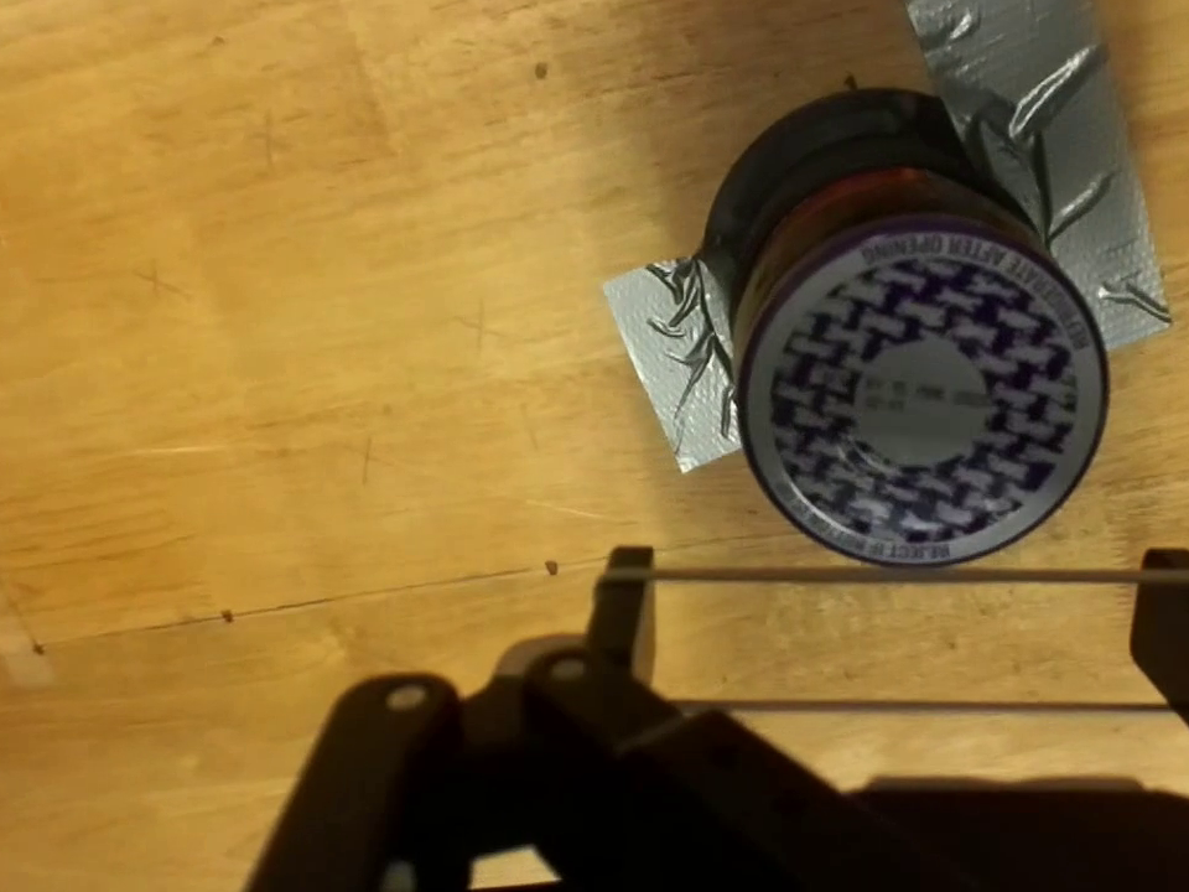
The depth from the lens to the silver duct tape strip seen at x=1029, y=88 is 25.9 cm.
